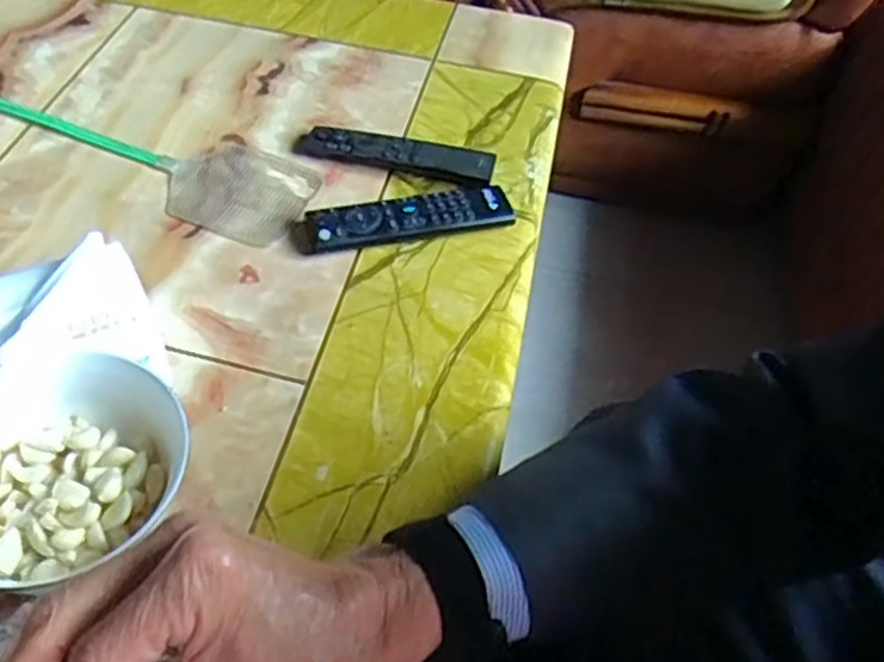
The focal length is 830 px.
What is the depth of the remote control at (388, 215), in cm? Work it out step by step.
Edges: (291, 237), (511, 203)
True size across the line of sight ≈ 17.4 cm
Apparent size = √((511 - 291)² + (237 - 203)²) = 223 px
Depth = focal length · true size / apparent size = 830 · 17.4 / 223 = 64.8 cm
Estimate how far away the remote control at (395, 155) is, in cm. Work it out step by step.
Edges: (298, 136), (493, 172)
True size across the line of sight ≈ 16.6 cm
Apparent size = √((493 - 298)² + (172 - 136)²) = 198 px
Depth = focal length · true size / apparent size = 830 · 16.6 / 198 = 69.6 cm
